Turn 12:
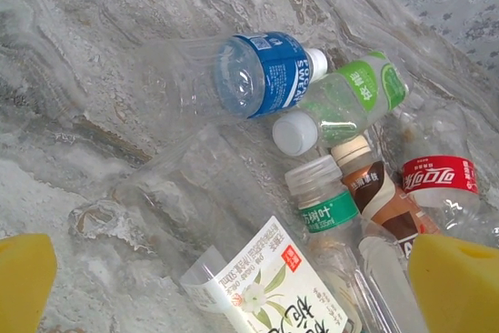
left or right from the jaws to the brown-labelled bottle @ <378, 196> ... Right
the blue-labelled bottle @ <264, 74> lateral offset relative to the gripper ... Right by 0.023 m
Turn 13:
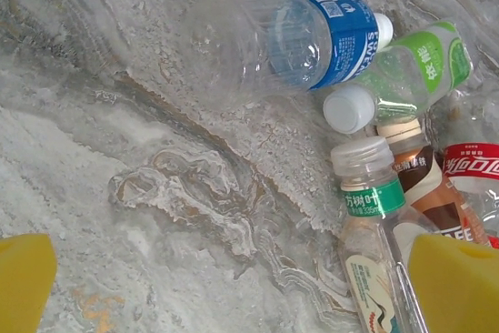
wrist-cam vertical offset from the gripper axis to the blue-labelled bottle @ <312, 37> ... Up by 0.027 m
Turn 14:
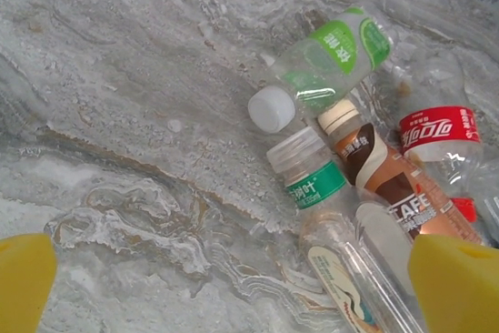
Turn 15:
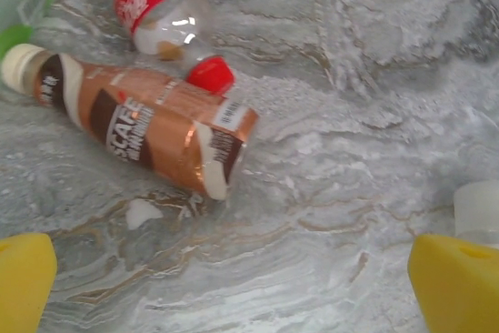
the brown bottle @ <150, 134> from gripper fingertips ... 0.114 m
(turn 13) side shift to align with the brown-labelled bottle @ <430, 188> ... Right by 0.154 m
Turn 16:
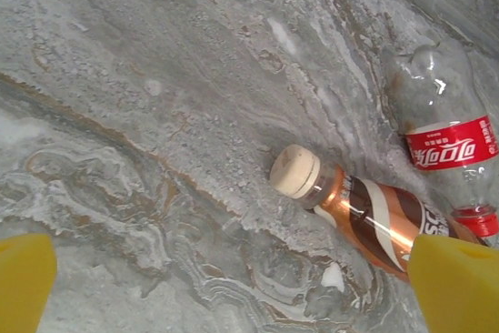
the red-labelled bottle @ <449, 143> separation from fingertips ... 0.247 m
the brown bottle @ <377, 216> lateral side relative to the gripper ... Right
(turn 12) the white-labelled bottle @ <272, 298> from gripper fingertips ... 0.125 m
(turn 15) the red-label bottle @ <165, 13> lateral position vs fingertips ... Left by 0.043 m
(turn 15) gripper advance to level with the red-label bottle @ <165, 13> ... 0.173 m
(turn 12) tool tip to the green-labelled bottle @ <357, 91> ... 0.233 m
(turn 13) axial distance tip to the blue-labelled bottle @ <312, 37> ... 0.135 m
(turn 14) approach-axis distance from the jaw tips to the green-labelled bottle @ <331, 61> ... 0.194 m
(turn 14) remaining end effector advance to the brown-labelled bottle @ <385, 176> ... 0.156 m
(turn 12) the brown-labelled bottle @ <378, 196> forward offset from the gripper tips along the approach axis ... 0.168 m
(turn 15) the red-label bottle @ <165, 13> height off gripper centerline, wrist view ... Up by 0.034 m
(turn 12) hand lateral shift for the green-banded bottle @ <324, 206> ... Right by 0.066 m
